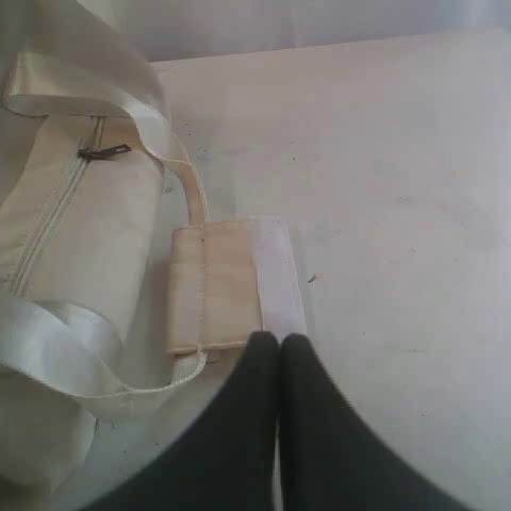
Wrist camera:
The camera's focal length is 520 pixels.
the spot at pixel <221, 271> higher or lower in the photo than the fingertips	higher
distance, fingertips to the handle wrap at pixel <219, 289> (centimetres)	20.6
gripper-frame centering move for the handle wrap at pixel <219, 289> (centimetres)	3.4 left, 7.4 down
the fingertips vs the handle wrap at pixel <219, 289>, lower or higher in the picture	lower
